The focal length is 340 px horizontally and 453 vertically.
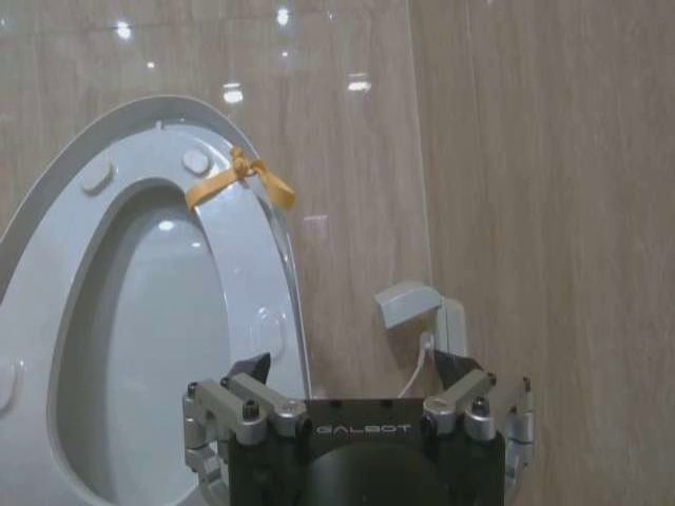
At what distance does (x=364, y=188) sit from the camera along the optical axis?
75.8cm

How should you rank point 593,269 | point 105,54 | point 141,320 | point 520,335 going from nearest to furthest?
point 593,269 → point 141,320 → point 520,335 → point 105,54

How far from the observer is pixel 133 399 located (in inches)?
17.09

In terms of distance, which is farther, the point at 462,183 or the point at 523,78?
the point at 462,183

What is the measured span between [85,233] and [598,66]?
0.610 m

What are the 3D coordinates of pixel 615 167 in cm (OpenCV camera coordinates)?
(28.2, -7.0, 34.7)

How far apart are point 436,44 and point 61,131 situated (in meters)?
0.810

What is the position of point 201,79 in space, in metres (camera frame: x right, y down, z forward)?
(-0.302, -0.292, 0.741)

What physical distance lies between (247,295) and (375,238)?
40.0cm

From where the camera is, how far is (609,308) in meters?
0.368

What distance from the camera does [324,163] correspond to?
0.755m

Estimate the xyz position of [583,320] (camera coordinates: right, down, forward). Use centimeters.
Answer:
(29.1, 5.7, 40.4)

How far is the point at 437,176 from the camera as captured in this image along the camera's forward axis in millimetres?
766

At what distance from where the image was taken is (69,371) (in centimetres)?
39.8

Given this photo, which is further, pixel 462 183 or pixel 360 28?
pixel 360 28

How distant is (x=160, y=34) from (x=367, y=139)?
0.480 meters

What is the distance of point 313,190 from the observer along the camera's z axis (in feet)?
2.459

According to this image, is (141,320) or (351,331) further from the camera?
(351,331)

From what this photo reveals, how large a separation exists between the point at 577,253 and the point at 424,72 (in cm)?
49.8

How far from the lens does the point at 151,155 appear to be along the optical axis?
1.501 ft

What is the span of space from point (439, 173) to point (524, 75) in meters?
0.297

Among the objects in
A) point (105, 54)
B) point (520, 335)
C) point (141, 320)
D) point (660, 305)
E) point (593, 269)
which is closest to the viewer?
point (660, 305)

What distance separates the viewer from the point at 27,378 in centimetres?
37.4
